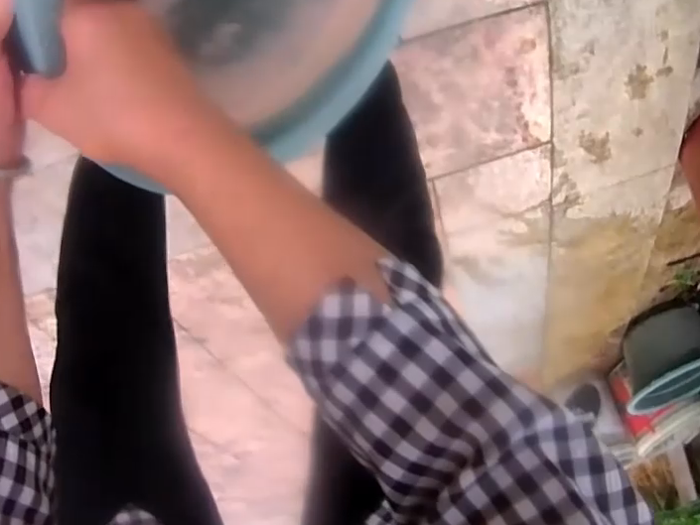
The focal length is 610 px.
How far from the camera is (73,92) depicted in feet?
0.843

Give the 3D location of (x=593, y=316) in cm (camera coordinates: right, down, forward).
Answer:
(68.6, 16.6, 162.9)

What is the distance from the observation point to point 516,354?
68.69 inches

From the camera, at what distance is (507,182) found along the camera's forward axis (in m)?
1.061

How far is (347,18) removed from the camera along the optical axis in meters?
0.521

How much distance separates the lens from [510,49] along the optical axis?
79.9cm

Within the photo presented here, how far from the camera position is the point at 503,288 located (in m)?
1.395

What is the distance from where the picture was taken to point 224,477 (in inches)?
83.73

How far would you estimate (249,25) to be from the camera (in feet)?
1.884

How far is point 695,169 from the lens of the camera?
1.026 m
